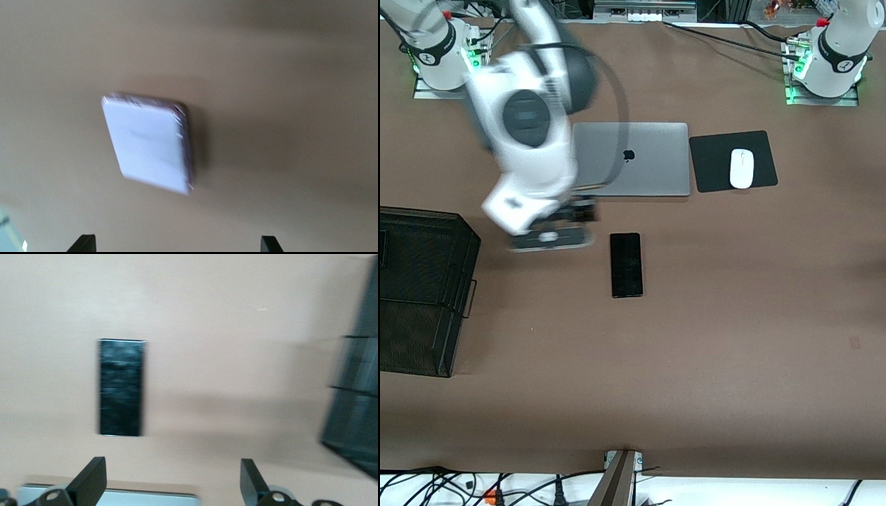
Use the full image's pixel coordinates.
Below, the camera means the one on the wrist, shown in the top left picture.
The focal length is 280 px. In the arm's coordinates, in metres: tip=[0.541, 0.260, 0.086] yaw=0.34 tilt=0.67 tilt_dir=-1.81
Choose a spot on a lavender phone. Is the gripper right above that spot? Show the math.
Lavender phone: at (150, 142)
Spot straight below the gripper: (226, 152)
Offset right in the picture ≈ -0.064 m
Offset up in the picture ≈ 0.002 m
Picture right, in the arm's axes = (cos(yaw), sin(yaw)) = (cos(0.34), sin(0.34)) = (0.943, 0.333)
Picture up, in the arm's axes = (-sin(yaw), cos(yaw)) = (-0.333, 0.943)
Move = offset right × picture right + offset up × picture up = -0.064 × (0.943, 0.333) + 0.002 × (-0.333, 0.943) = (-0.061, -0.019) m
New position = tip + move = (0.541, 0.260) + (-0.061, -0.019) = (0.480, 0.241) m
Length of the move = √((-0.061)² + (-0.019)²) = 0.064 m
Lined up (within 0.02 m)? 0.064 ≥ 0.02, so no
